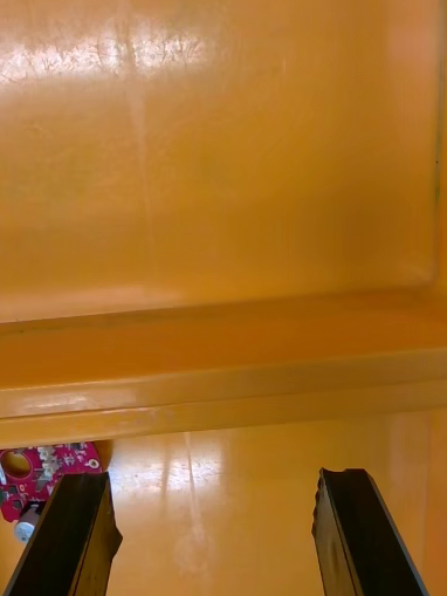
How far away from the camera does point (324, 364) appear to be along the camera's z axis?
0.198m

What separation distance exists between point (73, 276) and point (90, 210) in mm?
38

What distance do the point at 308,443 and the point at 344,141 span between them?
0.178m

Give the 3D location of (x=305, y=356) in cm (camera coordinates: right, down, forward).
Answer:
(3.5, 2.5, 19.9)

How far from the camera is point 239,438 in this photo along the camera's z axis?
285mm

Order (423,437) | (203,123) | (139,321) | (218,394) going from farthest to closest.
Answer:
(423,437) → (139,321) → (203,123) → (218,394)

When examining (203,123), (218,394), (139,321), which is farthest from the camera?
(139,321)

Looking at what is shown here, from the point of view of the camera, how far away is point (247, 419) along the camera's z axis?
0.206 meters

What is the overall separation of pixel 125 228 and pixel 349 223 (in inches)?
4.65

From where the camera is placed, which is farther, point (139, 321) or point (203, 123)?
point (139, 321)

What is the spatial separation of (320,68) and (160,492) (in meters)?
0.262

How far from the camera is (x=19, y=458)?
0.909ft

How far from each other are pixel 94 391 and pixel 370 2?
0.218 meters

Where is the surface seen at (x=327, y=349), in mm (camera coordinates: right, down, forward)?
(45, 22, 203)

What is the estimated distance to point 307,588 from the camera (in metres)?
0.328

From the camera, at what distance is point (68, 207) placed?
0.235 m

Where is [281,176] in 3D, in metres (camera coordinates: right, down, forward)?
(0.030, -0.063, 0.233)

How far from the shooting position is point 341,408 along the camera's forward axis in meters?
0.205

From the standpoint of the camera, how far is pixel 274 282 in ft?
0.827

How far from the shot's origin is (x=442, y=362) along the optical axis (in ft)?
0.651

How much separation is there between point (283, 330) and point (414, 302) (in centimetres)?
7.3

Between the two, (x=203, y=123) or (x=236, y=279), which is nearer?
(x=203, y=123)

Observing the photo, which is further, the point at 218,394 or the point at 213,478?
the point at 213,478
